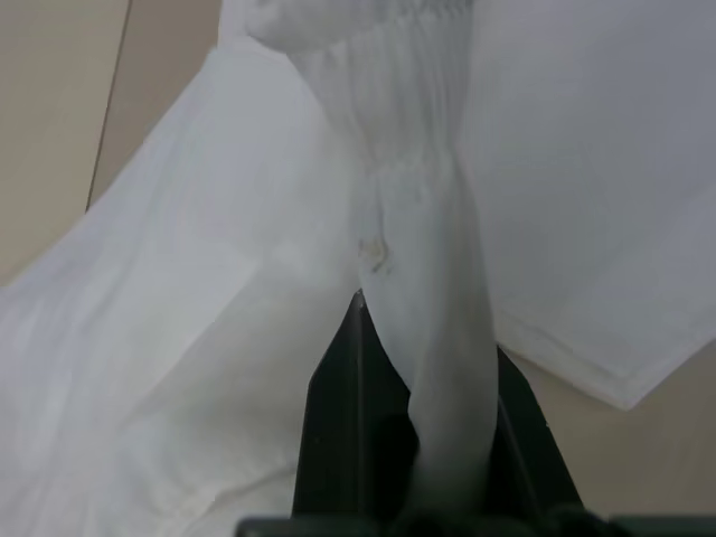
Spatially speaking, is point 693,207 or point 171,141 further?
point 171,141

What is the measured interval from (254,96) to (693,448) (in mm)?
198

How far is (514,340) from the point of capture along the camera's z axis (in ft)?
0.483

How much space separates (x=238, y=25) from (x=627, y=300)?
19.2cm

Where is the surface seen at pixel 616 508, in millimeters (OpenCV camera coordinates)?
(78, 73, 133)

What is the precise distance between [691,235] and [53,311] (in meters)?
0.255

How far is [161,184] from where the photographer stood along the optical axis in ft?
0.641

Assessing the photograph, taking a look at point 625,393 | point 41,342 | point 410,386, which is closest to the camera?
point 410,386

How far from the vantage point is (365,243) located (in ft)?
0.216

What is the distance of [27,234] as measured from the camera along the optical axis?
0.235 meters

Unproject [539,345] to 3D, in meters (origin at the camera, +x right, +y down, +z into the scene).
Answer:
(0.059, 0.025, 0.145)

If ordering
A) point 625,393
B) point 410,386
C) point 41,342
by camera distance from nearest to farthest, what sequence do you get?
point 410,386 < point 625,393 < point 41,342

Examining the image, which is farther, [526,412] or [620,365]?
[620,365]

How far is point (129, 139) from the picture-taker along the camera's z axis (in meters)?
0.221

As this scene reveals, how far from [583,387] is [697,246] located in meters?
0.057

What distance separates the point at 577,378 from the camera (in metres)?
0.141

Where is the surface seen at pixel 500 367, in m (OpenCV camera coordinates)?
(0.021, 0.014, 0.065)

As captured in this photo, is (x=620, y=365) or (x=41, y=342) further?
(x=41, y=342)

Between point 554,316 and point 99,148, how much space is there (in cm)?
23.4

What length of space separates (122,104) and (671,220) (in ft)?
0.830

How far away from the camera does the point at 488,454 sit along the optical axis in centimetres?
6.0

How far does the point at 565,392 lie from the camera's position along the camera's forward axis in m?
0.141

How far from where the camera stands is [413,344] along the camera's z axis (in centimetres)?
6.1
